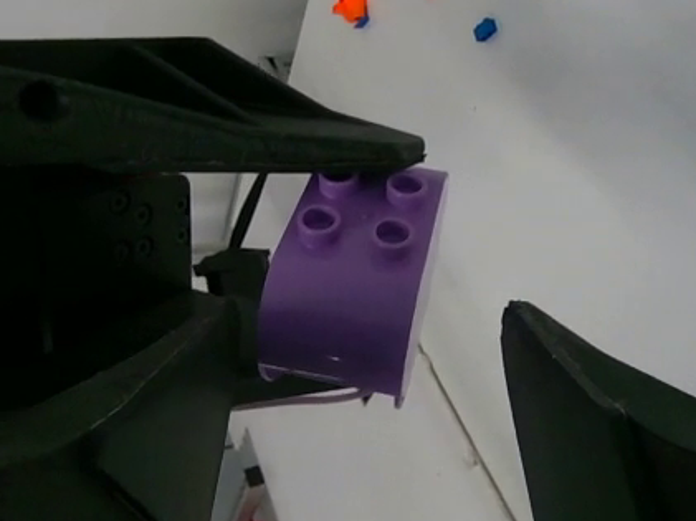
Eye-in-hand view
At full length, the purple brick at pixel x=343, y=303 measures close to 47 mm.
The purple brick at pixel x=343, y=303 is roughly 33 mm across.
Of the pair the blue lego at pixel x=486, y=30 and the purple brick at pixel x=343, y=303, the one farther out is the blue lego.
